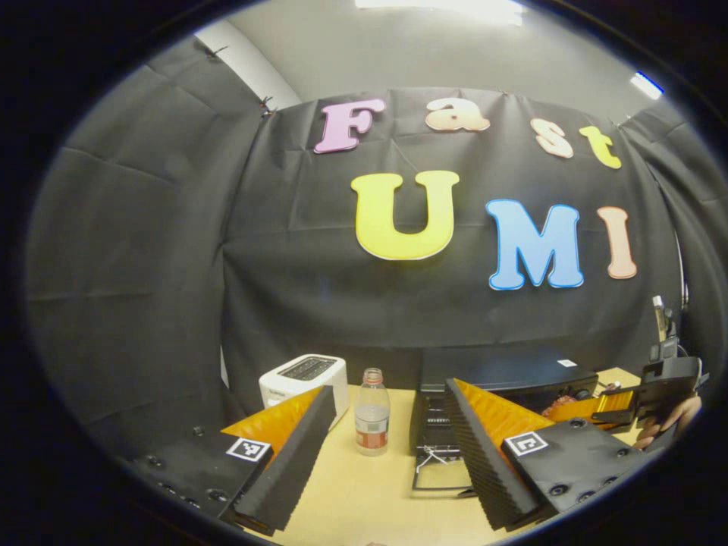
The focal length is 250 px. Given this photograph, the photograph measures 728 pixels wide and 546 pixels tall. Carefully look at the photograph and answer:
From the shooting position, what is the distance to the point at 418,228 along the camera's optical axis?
72.5 cm

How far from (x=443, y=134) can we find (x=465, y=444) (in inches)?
37.43

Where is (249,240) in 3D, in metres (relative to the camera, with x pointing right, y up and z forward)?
(-0.425, 0.136, 0.819)

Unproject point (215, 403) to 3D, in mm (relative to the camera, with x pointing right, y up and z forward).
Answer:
(-548, -522, 633)

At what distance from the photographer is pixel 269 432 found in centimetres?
8.1

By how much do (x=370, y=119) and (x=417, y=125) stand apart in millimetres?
196

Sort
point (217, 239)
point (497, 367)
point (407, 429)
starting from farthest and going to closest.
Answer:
point (217, 239)
point (407, 429)
point (497, 367)

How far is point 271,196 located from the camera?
0.821m

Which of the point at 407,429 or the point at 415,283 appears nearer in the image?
the point at 407,429

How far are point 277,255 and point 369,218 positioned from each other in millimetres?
338

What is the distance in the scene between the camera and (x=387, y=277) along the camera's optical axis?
712 millimetres

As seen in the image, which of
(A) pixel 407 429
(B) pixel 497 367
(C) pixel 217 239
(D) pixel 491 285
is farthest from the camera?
(C) pixel 217 239

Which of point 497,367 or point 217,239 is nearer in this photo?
point 497,367

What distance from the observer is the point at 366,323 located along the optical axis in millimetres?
714

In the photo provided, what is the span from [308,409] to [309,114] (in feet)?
3.899

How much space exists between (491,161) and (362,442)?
0.965 m

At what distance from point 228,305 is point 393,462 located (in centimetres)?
79.5

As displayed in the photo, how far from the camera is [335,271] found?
2.441ft

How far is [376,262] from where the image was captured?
72.1 cm

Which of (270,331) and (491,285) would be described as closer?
(491,285)

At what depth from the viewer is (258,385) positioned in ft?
2.551

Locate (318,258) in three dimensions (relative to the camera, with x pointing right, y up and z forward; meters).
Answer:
(-0.143, 0.053, 0.758)

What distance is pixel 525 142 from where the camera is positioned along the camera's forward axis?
2.081 ft
